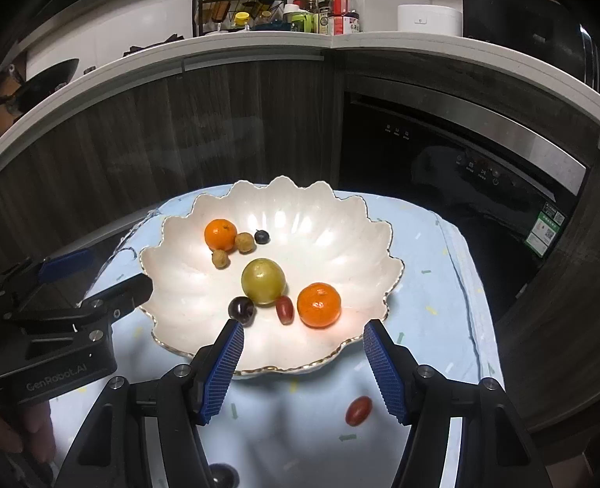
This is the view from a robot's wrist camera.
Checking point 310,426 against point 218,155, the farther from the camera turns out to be point 218,155.
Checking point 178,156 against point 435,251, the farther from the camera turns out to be point 178,156.
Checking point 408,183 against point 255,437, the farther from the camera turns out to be point 408,183.
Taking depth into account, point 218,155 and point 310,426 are 0.582 m apart.
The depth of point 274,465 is 0.135 m.
